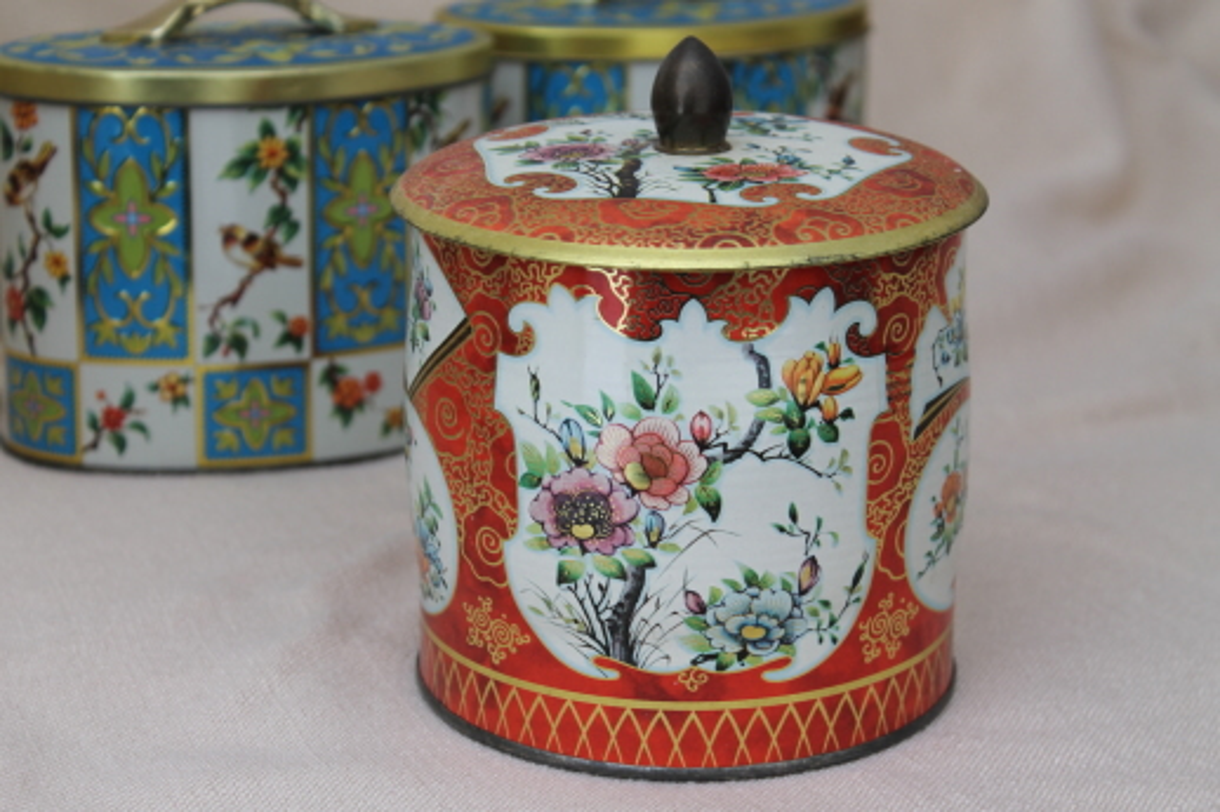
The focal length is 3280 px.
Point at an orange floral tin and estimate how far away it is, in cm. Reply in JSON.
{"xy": [691, 438], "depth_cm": 61.6}
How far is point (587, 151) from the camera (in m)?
0.654
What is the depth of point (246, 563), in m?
0.765
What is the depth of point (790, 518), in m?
0.626
